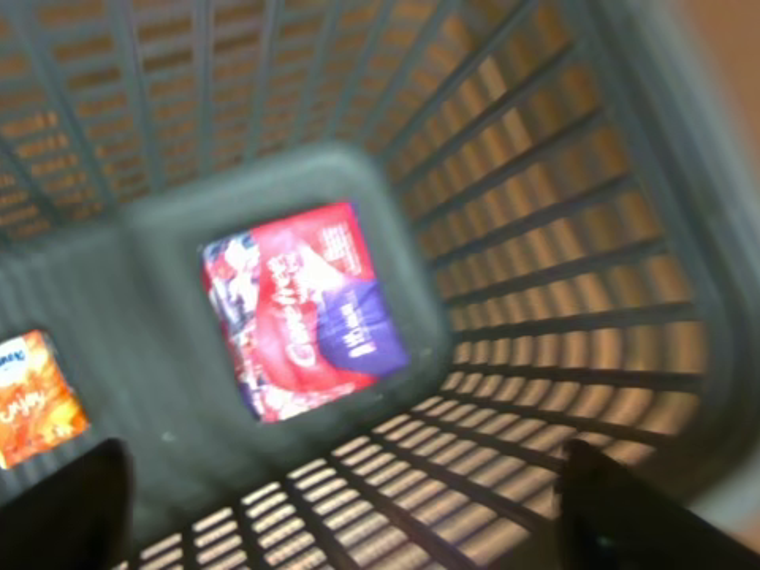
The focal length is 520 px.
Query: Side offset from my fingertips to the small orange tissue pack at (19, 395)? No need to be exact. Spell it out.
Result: Twenty-one centimetres to the left
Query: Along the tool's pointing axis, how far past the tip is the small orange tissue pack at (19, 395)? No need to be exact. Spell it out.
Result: Twenty centimetres
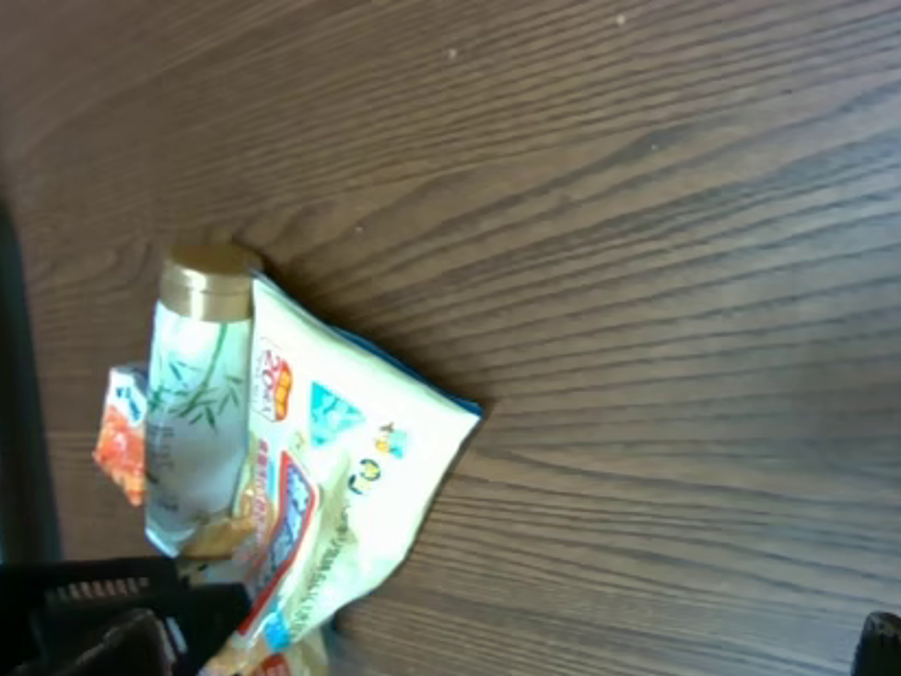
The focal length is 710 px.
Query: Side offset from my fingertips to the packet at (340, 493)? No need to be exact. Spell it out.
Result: Eight centimetres to the left
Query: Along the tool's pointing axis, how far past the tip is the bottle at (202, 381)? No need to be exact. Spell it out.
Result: Twenty-six centimetres
